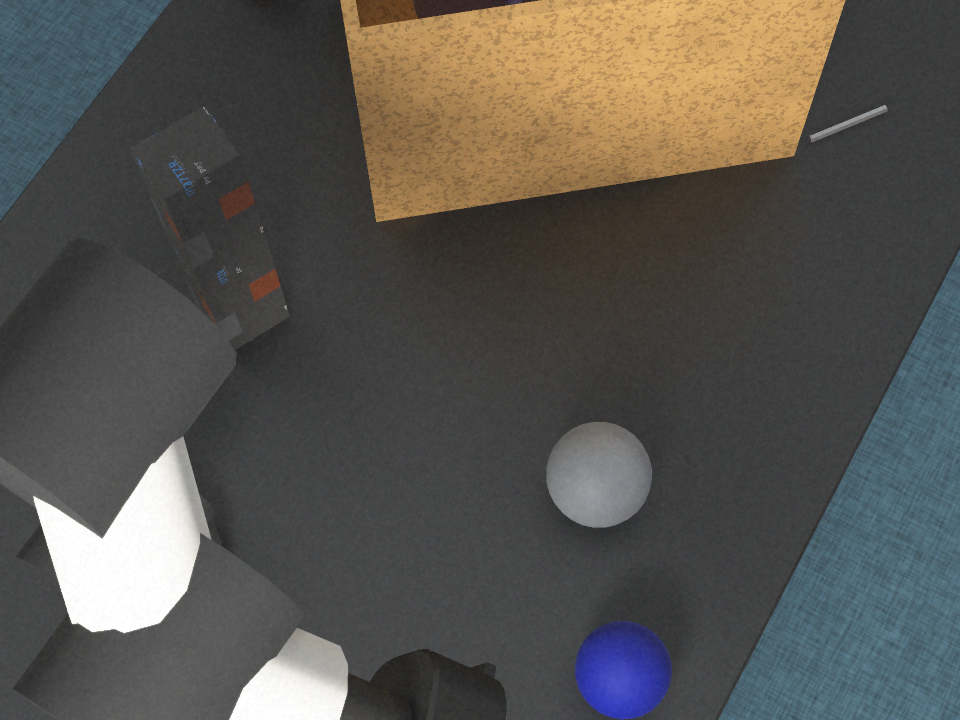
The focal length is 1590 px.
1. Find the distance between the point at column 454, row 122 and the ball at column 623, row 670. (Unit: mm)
My estimate is 356 mm.
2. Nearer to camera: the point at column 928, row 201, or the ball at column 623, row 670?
The ball at column 623, row 670 is in front.
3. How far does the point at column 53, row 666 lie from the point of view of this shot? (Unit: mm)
Close to 601 mm.
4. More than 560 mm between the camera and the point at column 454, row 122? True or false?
true
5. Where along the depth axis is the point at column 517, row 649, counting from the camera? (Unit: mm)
The point at column 517, row 649 sits about 994 mm away.
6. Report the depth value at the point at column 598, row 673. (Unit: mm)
The camera is 934 mm from the point at column 598, row 673.
